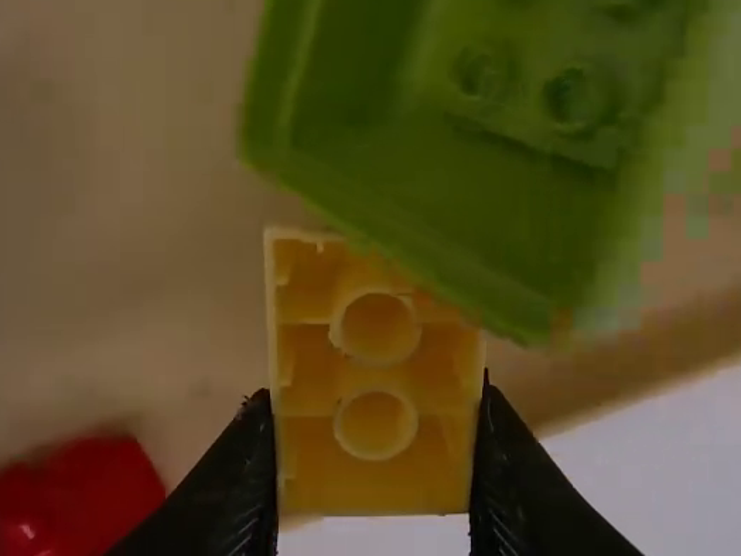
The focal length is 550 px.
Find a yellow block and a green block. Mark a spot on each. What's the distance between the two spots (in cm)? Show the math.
Yellow block: at (376, 374), depth ≈ 8.8 cm
Green block: at (460, 160), depth ≈ 8.7 cm
Difference in the image plane ≈ 3.6 cm
Depth difference = 8.8 - 8.7 = 0.1 cm
Total distance = sqrt(difference in the image plane^2 + depth difference^2) = sqrt(3.6^2 + 0.1^2) = 3.6 cm
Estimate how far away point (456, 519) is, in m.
0.132
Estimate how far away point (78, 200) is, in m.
0.110
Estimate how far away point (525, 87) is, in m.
0.084
